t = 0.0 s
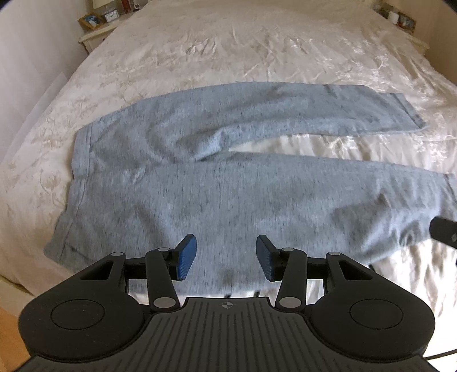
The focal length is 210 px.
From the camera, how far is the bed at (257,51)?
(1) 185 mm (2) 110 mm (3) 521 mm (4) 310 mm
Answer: 3
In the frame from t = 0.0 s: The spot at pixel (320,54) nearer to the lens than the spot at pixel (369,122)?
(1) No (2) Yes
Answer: 1
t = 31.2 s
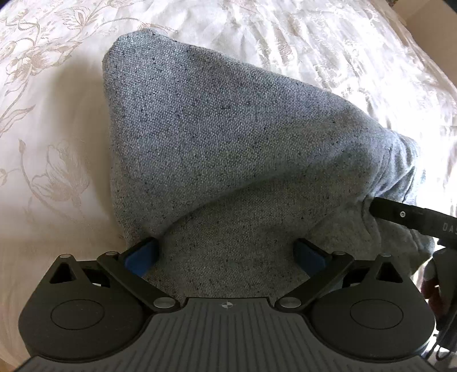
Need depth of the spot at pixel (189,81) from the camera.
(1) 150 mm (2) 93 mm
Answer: 2
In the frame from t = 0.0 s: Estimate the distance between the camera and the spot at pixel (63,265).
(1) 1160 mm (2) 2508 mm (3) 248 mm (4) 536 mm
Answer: 3
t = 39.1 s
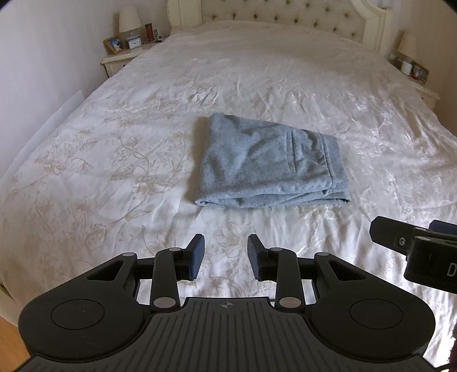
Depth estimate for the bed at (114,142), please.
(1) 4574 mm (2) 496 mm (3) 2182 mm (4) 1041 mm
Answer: 2
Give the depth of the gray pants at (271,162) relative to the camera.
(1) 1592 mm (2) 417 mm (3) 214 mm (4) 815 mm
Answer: 2
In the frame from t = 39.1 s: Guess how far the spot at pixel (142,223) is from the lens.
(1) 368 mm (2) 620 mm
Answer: 1
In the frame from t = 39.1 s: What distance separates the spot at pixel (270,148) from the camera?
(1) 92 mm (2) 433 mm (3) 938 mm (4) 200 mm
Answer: 2
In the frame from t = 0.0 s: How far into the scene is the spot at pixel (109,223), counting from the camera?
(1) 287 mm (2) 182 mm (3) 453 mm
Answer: 1
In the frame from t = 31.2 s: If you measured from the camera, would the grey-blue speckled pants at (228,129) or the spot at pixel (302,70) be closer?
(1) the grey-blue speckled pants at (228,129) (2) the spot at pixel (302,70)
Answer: 1
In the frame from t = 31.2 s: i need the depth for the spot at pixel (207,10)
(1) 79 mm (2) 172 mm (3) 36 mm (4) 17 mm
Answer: 2
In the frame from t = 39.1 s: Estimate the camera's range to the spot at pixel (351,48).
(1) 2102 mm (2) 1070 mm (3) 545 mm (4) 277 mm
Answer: 2
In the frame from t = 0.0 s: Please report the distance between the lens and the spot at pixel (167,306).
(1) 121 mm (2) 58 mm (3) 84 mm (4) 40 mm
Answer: 2
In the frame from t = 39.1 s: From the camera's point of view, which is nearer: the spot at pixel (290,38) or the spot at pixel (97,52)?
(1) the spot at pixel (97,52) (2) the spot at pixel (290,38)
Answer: 2
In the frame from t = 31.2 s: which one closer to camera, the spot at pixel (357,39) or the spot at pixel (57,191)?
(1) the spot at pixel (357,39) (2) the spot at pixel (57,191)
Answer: 2
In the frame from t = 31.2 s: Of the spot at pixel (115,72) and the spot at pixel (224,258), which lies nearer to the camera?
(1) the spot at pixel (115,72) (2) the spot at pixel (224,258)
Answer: 1
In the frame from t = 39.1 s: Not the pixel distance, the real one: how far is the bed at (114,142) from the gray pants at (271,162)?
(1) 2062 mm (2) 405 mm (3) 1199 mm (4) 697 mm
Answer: 2
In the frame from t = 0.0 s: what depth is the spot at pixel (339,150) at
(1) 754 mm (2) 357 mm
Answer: 2
